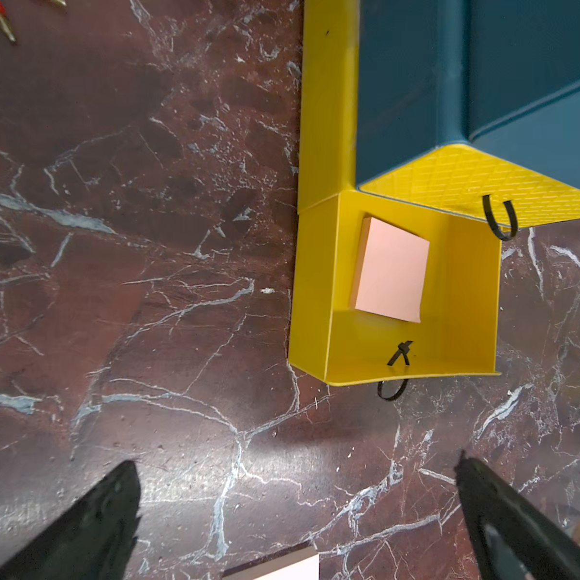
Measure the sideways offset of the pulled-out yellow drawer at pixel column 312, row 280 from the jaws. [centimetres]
1.0 cm right

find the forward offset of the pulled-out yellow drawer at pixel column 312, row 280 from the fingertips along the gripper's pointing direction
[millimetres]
~150 mm

